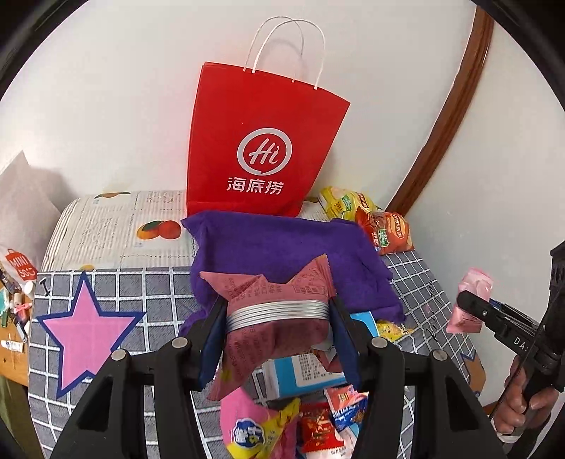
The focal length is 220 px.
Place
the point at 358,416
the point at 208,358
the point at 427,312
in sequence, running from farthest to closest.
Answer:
the point at 427,312 → the point at 358,416 → the point at 208,358

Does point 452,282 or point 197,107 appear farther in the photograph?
point 452,282

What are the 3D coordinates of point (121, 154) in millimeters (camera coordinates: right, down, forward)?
(-309, -179, 317)

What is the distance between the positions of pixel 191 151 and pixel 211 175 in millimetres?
54

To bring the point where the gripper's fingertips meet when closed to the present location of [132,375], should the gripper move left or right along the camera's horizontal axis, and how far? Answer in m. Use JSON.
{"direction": "left", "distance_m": 0.053}

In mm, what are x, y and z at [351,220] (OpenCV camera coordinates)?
(175, -59, 501)

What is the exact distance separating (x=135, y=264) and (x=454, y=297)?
0.861 metres

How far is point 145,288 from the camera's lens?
10.34 inches

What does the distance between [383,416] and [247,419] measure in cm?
17.2

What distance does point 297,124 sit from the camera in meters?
0.284

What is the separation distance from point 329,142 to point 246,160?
0.461 feet

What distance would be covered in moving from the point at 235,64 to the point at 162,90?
0.133 metres

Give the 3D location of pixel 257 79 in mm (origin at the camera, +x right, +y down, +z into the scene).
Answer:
(-26, -211, 216)

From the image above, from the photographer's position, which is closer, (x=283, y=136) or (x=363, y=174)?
(x=283, y=136)

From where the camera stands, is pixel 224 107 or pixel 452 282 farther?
pixel 452 282

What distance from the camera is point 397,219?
504mm

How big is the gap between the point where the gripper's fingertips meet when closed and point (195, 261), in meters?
0.200

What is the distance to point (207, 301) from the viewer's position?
0.826 ft

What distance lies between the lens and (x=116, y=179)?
350 mm

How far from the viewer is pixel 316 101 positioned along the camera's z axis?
26.2cm

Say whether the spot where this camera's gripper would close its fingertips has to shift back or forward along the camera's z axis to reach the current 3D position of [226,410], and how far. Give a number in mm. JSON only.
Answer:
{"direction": "forward", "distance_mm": 37}

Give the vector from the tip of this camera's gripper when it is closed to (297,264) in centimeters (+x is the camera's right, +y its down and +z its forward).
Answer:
(3.3, 0.0, 25.3)

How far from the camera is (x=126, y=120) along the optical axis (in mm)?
274

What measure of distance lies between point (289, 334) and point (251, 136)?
275 mm

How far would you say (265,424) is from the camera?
14.9 centimetres

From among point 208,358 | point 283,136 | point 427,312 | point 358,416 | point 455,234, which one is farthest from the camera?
point 455,234

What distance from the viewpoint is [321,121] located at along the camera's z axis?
29.0 centimetres
